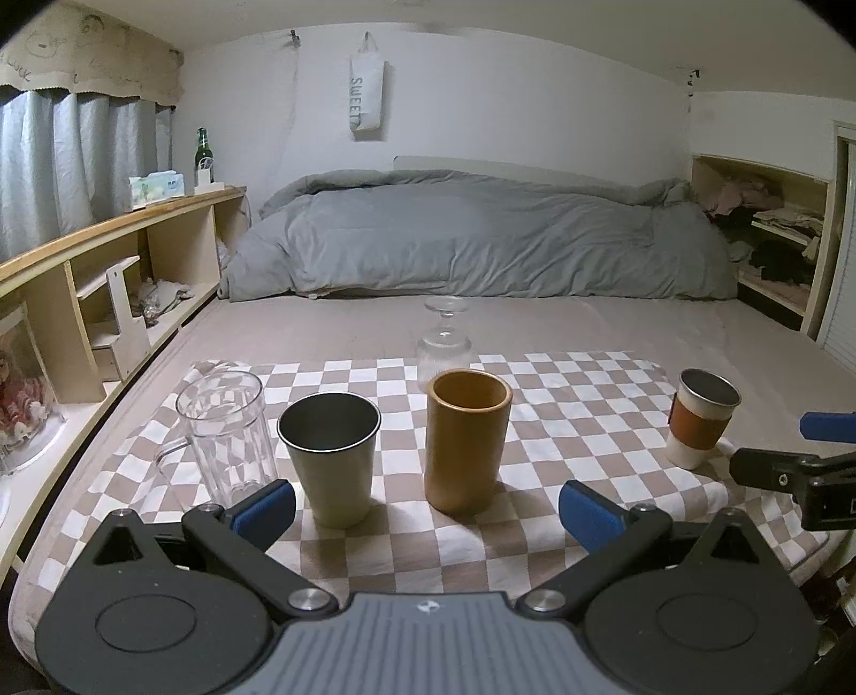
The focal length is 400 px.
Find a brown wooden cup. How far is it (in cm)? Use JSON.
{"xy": [467, 439], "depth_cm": 31.4}
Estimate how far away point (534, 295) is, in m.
1.177
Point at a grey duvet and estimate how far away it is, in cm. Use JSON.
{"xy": [482, 241], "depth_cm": 113.9}
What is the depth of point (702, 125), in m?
1.211
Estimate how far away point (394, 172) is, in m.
1.253
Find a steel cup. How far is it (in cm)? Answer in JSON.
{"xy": [330, 457], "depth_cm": 28.3}
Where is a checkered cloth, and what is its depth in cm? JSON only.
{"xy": [562, 407], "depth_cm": 51.8}
